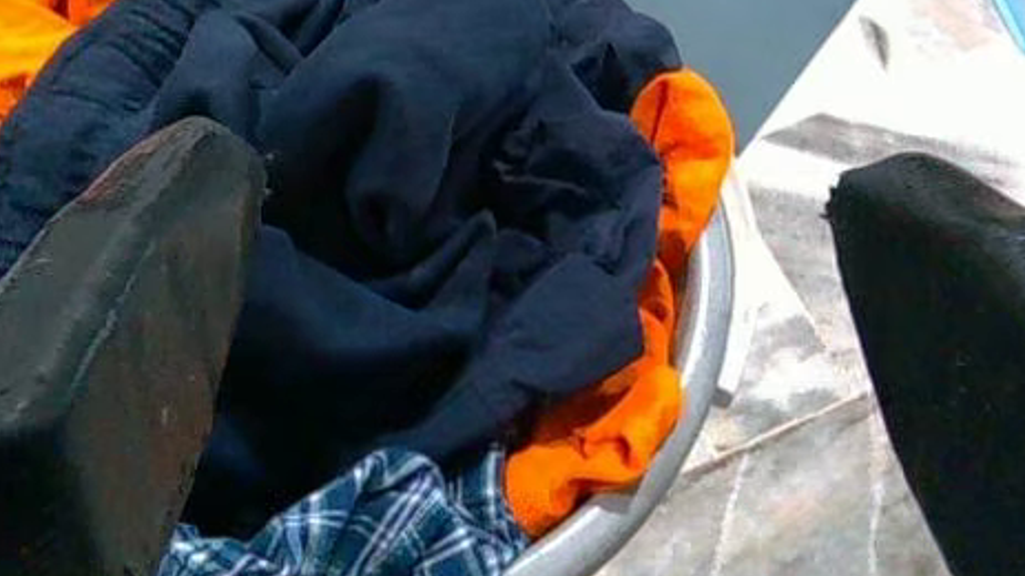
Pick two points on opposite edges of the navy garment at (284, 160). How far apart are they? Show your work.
Physical size ≈ 21.6 cm
Edge pixels: (104, 16), (570, 390)
Apparent size = √((570 - 104)² + (390 - 16)²) = 598 px
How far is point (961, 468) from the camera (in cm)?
7.7
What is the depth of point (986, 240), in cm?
7.6
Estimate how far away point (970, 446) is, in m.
0.076
